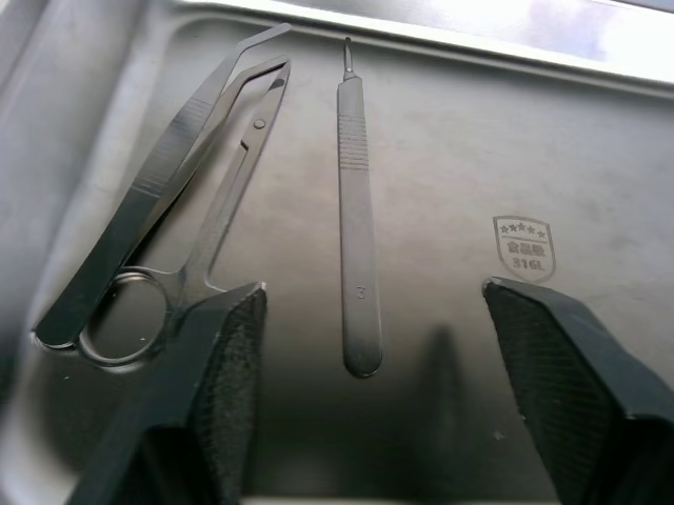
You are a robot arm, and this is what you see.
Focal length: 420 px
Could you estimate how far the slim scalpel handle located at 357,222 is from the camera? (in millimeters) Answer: 118mm
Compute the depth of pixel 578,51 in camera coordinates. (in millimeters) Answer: 168mm
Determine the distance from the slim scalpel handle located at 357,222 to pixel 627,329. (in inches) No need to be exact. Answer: 3in
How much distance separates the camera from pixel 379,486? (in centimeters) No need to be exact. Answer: 9cm
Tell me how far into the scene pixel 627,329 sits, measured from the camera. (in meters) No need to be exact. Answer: 0.12m
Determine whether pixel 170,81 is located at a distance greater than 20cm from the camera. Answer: no
